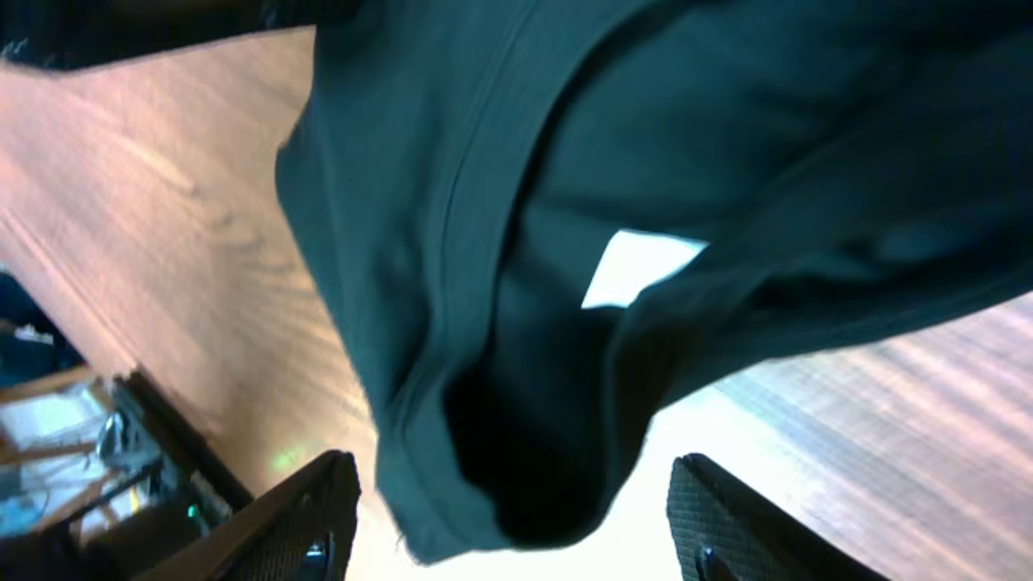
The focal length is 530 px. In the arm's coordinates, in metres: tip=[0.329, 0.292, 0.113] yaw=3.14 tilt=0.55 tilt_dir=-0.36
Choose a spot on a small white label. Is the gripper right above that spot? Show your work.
Small white label: pixel (643, 257)
Where the gripper would land: (671, 314)
Error right in the image ≈ -0.009 m
Error up in the image ≈ 0.022 m
Image right, in the arm's axes = (cos(yaw), sin(yaw)) = (cos(3.14), sin(3.14)) = (-1.000, 0.002)
Image up, in the arm's axes = (-sin(yaw), cos(yaw)) = (-0.002, -1.000)
Move = error right · image right + error up · image up = -0.009 · (-1.000, 0.002) + 0.022 · (-0.002, -1.000) = (0.009, -0.022) m
Goal = tip + move = (0.329, 0.292) + (0.009, -0.022) = (0.338, 0.270) m
Distance to move = √(0.009² + (-0.022)²) = 0.024 m
Lined up (within 0.02 m)? 0.024 ≥ 0.02, so no
